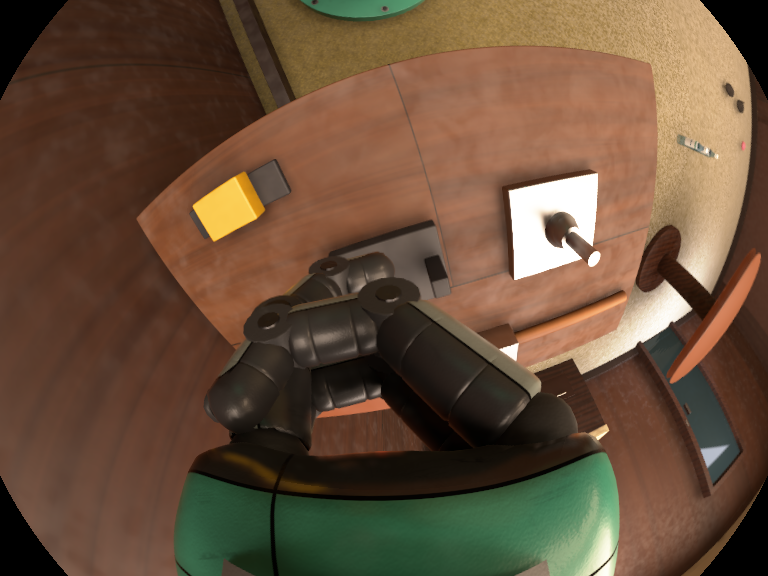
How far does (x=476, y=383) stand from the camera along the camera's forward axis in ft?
0.146

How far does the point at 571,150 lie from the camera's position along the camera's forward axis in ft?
0.620

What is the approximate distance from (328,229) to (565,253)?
0.267 metres

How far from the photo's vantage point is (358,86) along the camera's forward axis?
0.539 ft

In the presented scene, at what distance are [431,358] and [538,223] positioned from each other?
0.243 m

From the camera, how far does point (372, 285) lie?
74 mm

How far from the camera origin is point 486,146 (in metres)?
0.196

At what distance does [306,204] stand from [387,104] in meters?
0.117

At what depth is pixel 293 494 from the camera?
25mm

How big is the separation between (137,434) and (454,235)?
45.5 centimetres

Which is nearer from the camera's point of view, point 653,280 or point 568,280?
point 568,280

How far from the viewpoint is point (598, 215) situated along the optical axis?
0.759 feet

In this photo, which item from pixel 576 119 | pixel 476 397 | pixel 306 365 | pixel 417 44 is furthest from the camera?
pixel 417 44

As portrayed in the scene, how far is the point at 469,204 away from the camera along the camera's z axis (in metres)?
0.231

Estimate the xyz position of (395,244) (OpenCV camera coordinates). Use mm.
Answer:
(11, -41, 238)

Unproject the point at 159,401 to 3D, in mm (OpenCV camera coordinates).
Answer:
(-308, 156, 233)

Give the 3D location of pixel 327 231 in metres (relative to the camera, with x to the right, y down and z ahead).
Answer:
(-0.056, -0.056, 0.246)

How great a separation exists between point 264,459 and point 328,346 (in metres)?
0.034

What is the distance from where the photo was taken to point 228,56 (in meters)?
0.503

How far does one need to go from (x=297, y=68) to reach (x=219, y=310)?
0.900 meters

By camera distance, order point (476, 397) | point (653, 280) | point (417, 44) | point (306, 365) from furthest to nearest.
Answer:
point (653, 280) > point (417, 44) > point (306, 365) > point (476, 397)

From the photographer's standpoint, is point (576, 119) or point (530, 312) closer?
point (576, 119)
